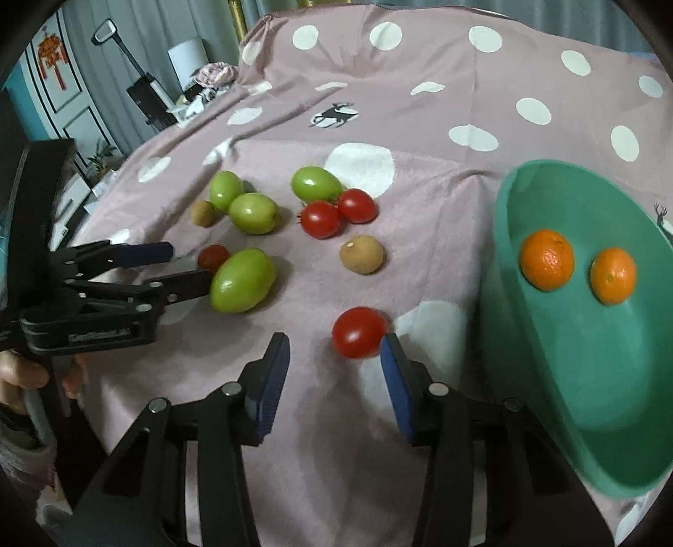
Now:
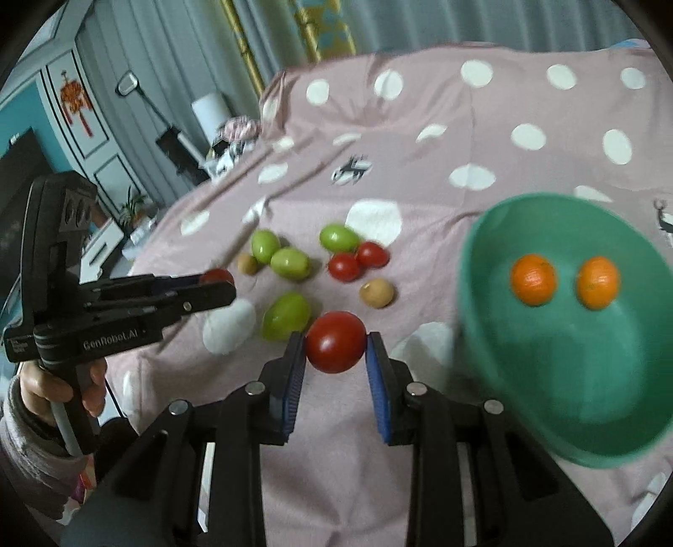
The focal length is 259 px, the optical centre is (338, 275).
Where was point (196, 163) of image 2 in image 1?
[165, 108]
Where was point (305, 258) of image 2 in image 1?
[272, 205]
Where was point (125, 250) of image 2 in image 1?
[87, 205]
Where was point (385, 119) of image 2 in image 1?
[377, 70]
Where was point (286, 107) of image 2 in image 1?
[269, 51]
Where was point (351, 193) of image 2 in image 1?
[334, 137]
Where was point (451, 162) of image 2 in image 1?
[449, 120]
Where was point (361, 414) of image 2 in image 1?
[340, 415]
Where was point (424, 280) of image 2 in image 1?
[423, 242]
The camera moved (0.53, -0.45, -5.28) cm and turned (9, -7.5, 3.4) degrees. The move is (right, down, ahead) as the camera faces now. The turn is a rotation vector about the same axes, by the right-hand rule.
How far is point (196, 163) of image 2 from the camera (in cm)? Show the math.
Match in image 1: (165, 108)
Lens distortion: too large to triangulate
Depth ≈ 122.3 cm
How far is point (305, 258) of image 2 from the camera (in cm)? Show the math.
Match in image 1: (272, 205)
Lens distortion: small
With the camera's turn undone = (272, 205) rotated by (-9, 7.5, -3.4) degrees = (306, 251)
Parallax in y = 251 - 258 = -7 px, too small to triangulate
Depth ≈ 26.3 cm
